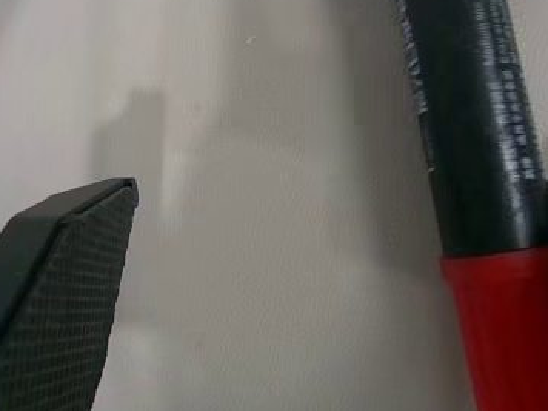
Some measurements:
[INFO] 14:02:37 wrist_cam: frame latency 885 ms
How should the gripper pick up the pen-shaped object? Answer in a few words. Grip gently across its barrel
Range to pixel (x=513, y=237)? The estimated depth of pixel (x=513, y=237) from the camera is 9.1 centimeters.
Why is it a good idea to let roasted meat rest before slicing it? Resting helps the meat keep more of its juices when it is cut.
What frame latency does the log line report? The log line reports a frame latency of 885 ms.
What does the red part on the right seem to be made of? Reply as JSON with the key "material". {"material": "plastic"}
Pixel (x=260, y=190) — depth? Pixel (x=260, y=190) is at a depth of 11.9 centimeters.
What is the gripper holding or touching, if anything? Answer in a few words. Nothing that can be seen
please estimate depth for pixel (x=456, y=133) The depth of pixel (x=456, y=133) is 9.4 centimeters.
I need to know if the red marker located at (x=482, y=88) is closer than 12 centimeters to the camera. yes
